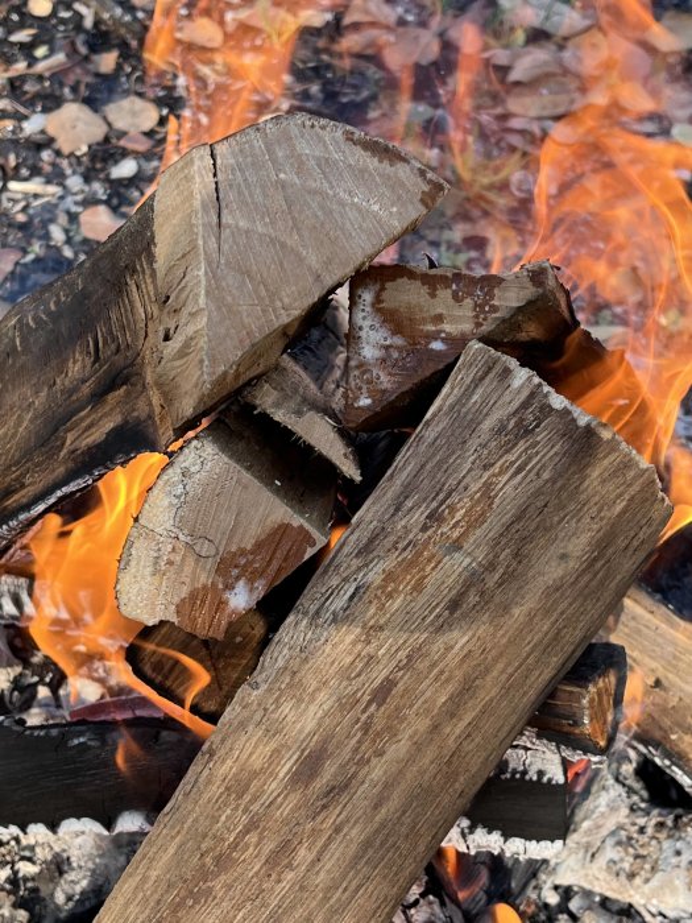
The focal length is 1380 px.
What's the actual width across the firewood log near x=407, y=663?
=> 136 millimetres
